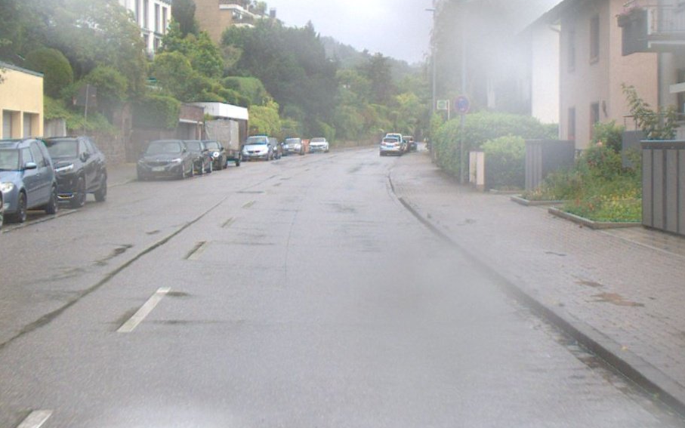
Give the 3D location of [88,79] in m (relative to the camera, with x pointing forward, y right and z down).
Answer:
(55.82, -11.74, -5.91)

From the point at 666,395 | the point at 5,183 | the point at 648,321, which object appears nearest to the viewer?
the point at 666,395

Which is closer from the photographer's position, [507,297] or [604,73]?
[507,297]

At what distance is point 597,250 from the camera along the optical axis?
1691 cm

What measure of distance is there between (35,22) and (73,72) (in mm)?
7615

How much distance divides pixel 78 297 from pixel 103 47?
2043 inches

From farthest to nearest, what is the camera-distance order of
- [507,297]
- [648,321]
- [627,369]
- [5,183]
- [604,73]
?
[604,73]
[5,183]
[507,297]
[648,321]
[627,369]

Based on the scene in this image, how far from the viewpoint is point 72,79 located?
55932 mm

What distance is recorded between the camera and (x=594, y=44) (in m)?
43.4

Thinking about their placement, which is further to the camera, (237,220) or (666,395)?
(237,220)

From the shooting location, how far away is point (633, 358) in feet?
28.8

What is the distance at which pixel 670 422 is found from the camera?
7.18 meters

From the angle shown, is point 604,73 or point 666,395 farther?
point 604,73

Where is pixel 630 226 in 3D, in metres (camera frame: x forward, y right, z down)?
(20.39, 4.77, 0.18)

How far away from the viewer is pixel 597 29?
142ft

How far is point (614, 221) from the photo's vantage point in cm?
2052

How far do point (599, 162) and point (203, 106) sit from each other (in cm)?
5101

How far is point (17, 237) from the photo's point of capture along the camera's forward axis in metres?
19.7

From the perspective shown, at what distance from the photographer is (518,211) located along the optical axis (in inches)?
970

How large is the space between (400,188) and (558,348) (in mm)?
27584

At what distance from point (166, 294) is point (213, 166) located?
43035 mm

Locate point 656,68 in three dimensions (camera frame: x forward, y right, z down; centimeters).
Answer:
(3983, 1025, -453)

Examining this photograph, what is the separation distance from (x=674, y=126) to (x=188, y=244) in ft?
60.4
